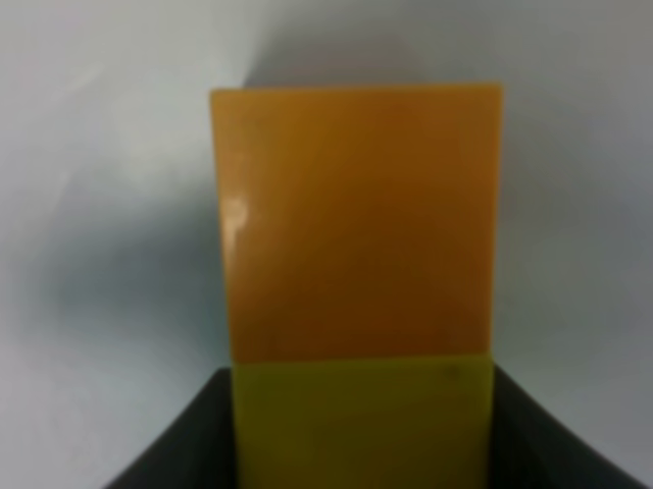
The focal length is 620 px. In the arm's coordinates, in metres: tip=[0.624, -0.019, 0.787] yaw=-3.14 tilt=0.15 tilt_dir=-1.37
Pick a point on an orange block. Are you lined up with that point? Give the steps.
Orange block: pixel (357, 218)
Spot straight below the gripper: (341, 399)
Offset right in the image ~ 0.002 m
Offset up in the image ~ 0.038 m
Image right, in the arm's axes = (cos(yaw), sin(yaw)) = (cos(-3.14), sin(-3.14)) = (-1.000, -0.002)
Image up, in the arm's axes = (-sin(yaw), cos(yaw)) = (0.002, -1.000)
Move = offset right * image right + offset up * image up = 0.002 * (-1.000, -0.002) + 0.038 * (0.002, -1.000) = (-0.002, -0.038) m
New position = tip + move = (0.624, -0.019) + (-0.002, -0.038) = (0.622, -0.057) m
Length of the move = sqrt((-0.002)**2 + (-0.038)**2) = 0.038 m
Lined up (within 0.02 m)? 0.038 >= 0.02, so no
